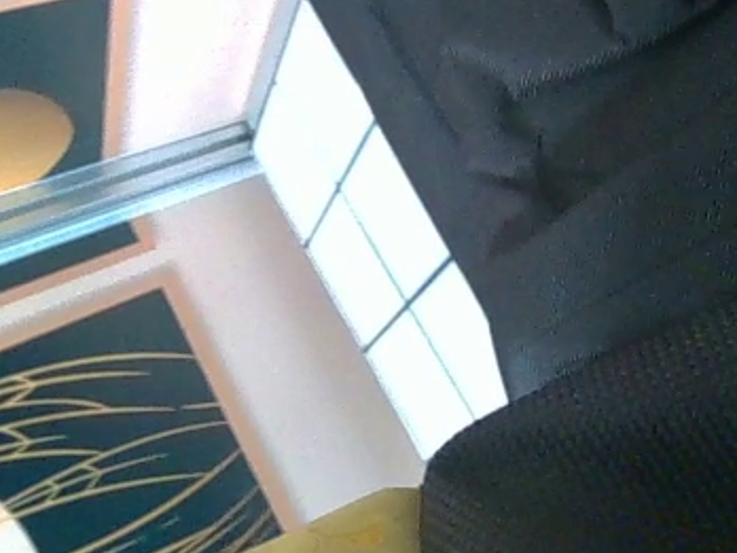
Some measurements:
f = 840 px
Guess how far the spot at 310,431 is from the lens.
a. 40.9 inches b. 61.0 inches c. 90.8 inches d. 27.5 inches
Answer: d
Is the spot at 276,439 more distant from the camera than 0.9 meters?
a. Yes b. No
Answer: b
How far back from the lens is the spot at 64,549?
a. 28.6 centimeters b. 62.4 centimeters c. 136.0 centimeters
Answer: b
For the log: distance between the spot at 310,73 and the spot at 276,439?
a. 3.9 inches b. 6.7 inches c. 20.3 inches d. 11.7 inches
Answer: d
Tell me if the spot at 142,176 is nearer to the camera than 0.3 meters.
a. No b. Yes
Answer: a
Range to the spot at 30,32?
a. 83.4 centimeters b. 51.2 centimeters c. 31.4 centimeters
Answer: b
